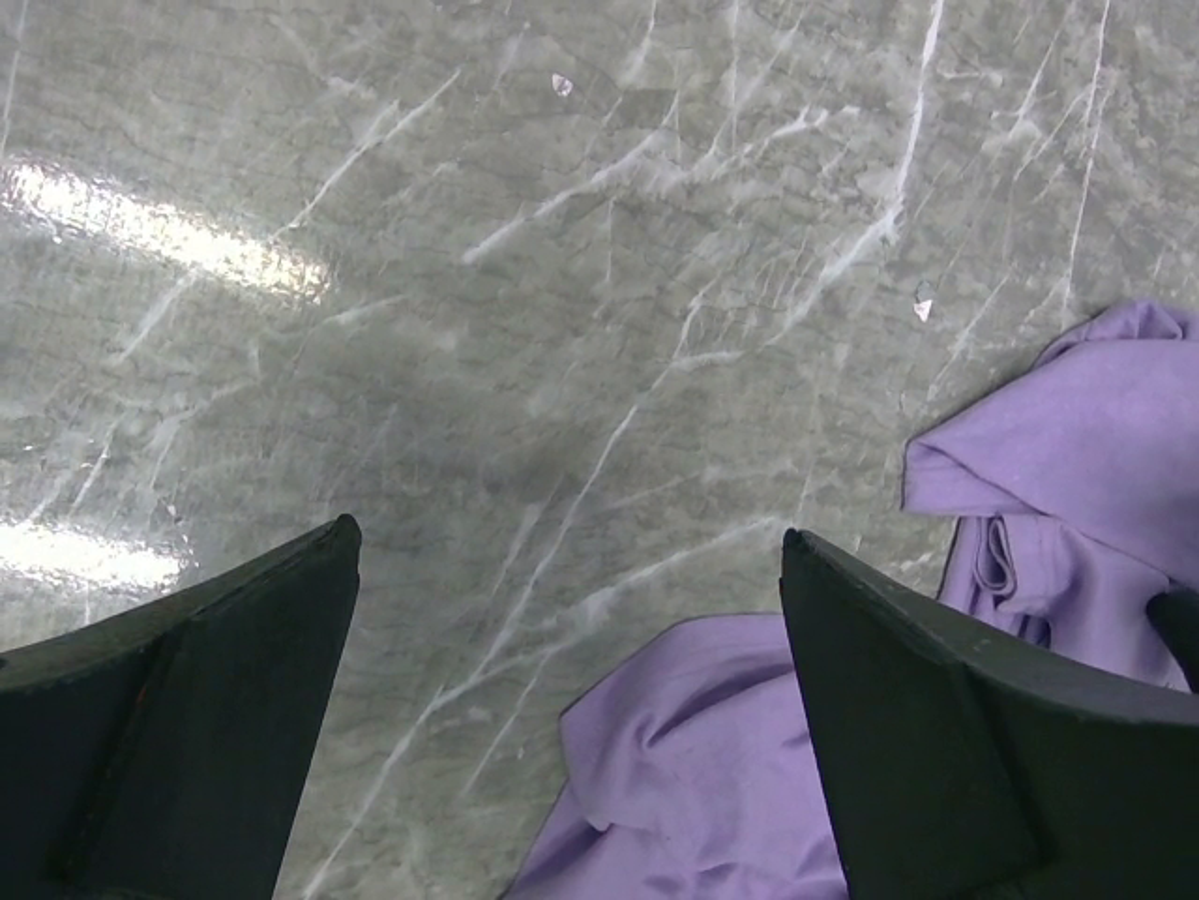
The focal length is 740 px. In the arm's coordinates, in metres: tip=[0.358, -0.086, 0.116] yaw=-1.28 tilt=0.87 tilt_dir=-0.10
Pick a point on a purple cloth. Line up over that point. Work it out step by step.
Purple cloth: pixel (688, 801)
Where the gripper would land: (452, 477)
Offset right in the image ≈ 0.086 m
Offset up in the image ≈ -0.126 m
Image right, in the arm's axes = (cos(yaw), sin(yaw)) = (cos(-1.28), sin(-1.28)) = (0.287, -0.958)
Image up, in the arm's axes = (-sin(yaw), cos(yaw)) = (0.958, 0.287)
Move = offset right × image right + offset up × image up = 0.086 × (0.287, -0.958) + (-0.126) × (0.958, 0.287) = (-0.096, -0.119) m
Goal = tip + move = (0.358, -0.086) + (-0.096, -0.119) = (0.262, -0.205) m
Distance to move = √((-0.096)² + (-0.119)²) = 0.153 m
Lined up before the move (within 0.02 m)? 0.153 ≥ 0.02, so no
